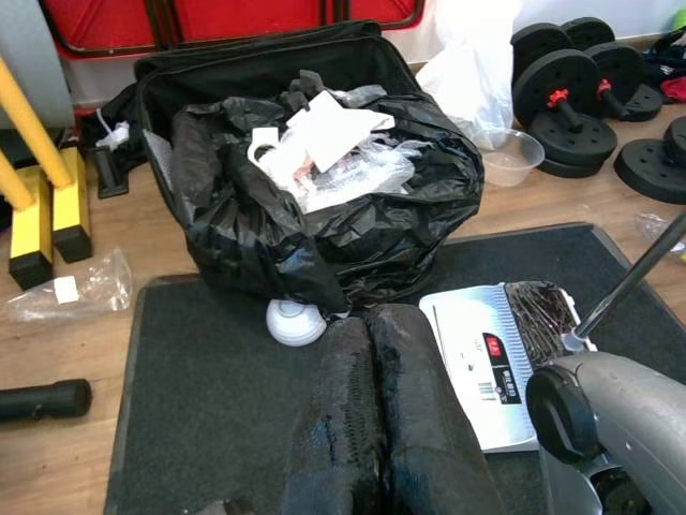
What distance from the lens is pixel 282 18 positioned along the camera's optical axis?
3.309 feet

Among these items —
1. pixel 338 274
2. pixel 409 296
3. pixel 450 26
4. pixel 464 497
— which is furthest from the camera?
pixel 450 26

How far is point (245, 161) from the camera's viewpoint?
712mm

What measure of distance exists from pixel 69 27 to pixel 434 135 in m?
0.798

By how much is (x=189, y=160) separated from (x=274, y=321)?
0.281 metres

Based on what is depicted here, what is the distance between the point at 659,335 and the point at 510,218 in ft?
1.131

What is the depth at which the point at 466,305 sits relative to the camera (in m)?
0.763

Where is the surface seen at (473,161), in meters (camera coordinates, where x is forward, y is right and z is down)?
(0.730, 0.211, -0.159)

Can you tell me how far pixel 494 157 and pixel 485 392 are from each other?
630 mm

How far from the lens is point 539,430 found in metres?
0.412

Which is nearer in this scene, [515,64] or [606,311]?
[606,311]

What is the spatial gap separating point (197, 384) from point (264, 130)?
1.491 feet

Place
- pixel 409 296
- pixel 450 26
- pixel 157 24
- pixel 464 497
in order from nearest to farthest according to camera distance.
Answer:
pixel 464 497
pixel 409 296
pixel 157 24
pixel 450 26

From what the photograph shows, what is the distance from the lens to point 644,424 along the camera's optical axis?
31.3 cm

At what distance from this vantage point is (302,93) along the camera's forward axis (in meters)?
0.817

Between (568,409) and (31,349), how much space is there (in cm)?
79.2

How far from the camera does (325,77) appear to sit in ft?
2.805

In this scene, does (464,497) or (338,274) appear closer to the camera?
(464,497)

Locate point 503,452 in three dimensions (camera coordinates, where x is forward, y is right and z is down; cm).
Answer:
(61.0, 21.9, 27.7)

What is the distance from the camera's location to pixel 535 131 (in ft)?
3.432

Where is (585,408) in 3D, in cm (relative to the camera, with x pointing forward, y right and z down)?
(36.1, 19.9, 12.7)

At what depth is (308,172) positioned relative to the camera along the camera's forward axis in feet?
2.457

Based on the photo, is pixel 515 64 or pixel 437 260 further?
pixel 515 64
